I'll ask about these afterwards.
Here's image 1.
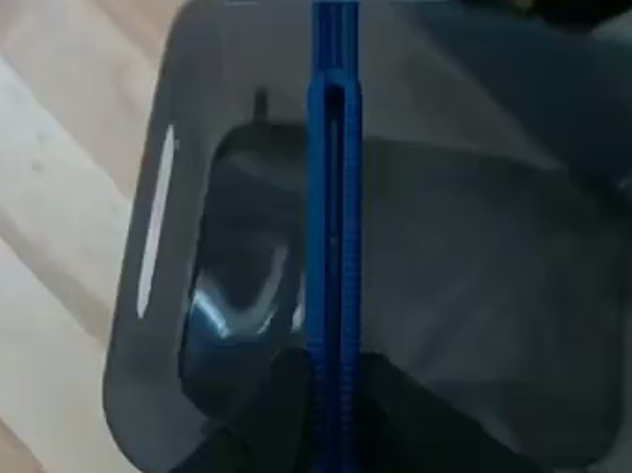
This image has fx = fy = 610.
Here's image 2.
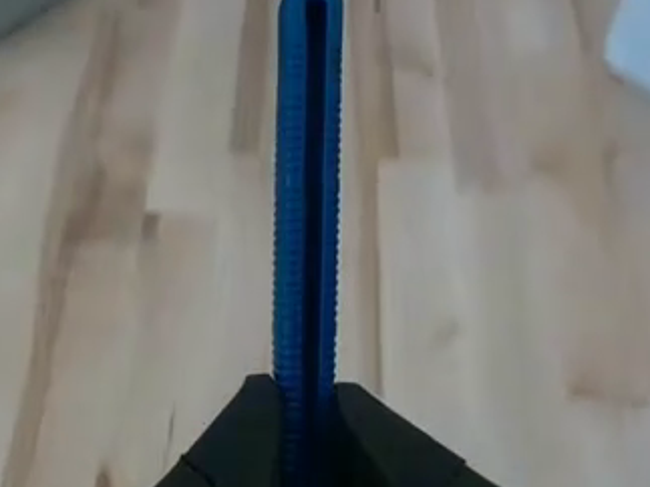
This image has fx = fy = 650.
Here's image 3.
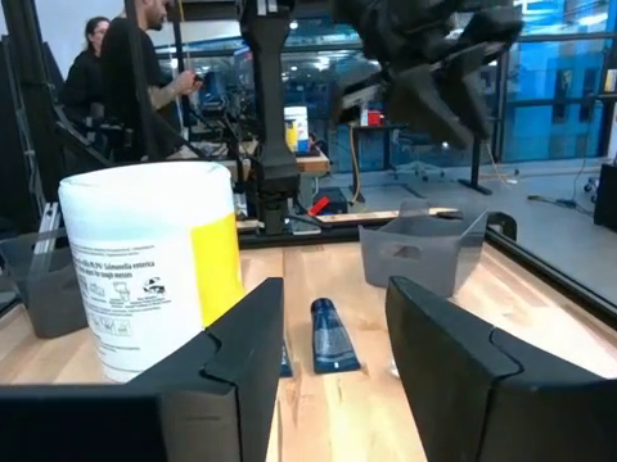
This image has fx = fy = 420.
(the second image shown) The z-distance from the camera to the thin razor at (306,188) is one hundred two millimetres.
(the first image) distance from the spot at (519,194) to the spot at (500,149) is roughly twenty millimetres
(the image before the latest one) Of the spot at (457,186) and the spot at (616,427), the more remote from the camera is the spot at (457,186).
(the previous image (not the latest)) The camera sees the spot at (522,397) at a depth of three hundred eighteen millimetres.
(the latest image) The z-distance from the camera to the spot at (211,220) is two hundred fifty-two millimetres.
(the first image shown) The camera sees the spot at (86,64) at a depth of two hundred forty-two millimetres.
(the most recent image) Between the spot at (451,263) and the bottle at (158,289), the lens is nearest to the bottle at (158,289).
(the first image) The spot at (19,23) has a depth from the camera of two hundred forty-one millimetres.
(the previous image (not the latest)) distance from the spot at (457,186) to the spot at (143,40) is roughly two hundred twenty-eight millimetres
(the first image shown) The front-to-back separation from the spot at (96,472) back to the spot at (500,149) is forty-seven millimetres.
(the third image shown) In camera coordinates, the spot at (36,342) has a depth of four hundred eighty-one millimetres.
